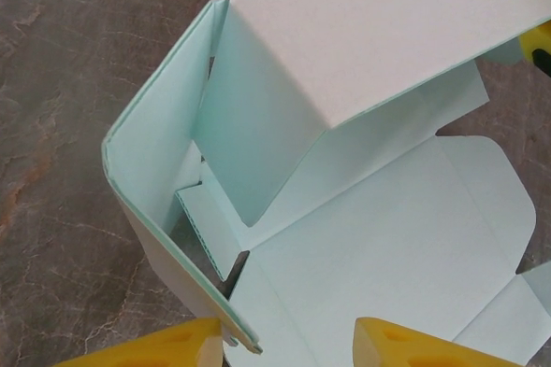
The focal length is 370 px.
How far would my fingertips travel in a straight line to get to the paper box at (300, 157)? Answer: 46 millimetres
